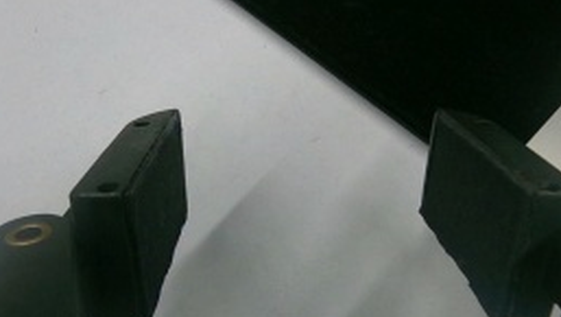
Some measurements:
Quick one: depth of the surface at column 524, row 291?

7.2 centimetres

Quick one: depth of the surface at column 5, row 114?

13.5 centimetres

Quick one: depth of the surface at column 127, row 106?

13.5 centimetres

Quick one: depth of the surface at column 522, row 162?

7.4 centimetres

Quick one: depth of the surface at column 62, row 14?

15.5 centimetres

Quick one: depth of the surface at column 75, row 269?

6.3 centimetres

